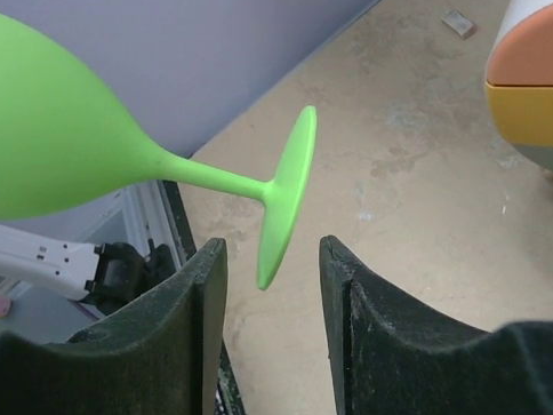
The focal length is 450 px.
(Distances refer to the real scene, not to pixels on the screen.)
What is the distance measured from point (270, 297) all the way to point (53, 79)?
1.575 ft

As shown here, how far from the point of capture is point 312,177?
648 millimetres

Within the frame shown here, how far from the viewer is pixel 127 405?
0.056 m

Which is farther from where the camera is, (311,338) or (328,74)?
(328,74)

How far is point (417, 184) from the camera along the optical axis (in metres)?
0.550

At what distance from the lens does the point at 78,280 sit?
551mm

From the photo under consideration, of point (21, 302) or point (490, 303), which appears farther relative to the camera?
point (21, 302)

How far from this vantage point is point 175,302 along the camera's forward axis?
0.299ft

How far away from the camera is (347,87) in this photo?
0.685 metres

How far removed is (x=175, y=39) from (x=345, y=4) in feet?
0.995

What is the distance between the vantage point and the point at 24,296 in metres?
0.911

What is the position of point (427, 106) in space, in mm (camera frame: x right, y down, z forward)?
(201, -134, 590)

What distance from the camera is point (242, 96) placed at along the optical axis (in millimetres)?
820

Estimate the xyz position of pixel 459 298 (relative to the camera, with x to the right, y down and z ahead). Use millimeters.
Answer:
(190, 95, 467)

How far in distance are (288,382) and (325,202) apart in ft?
0.766

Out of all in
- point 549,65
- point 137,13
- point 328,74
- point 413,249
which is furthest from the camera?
point 328,74

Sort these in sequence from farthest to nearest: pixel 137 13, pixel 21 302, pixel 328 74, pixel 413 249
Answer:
pixel 21 302
pixel 328 74
pixel 137 13
pixel 413 249

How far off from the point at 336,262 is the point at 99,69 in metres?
0.684

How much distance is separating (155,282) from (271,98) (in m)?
0.361

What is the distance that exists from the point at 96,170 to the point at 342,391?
0.367 ft

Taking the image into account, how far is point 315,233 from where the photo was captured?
1.975 feet

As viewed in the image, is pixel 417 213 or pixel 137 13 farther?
pixel 137 13

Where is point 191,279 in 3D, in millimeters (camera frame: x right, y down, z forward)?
(-20, 17, 105)
